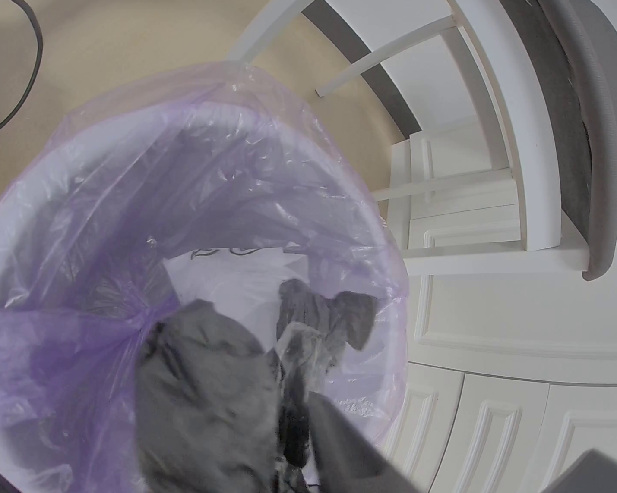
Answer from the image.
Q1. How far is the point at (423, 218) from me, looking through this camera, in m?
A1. 0.628

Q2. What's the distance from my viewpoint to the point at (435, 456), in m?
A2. 0.315

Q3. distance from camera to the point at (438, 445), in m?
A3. 0.325

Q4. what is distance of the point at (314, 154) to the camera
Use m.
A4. 0.117

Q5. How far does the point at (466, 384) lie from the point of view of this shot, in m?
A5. 0.364

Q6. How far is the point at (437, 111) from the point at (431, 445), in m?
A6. 1.166

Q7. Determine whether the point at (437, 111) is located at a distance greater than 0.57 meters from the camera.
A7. Yes.

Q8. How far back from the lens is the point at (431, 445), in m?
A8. 0.334

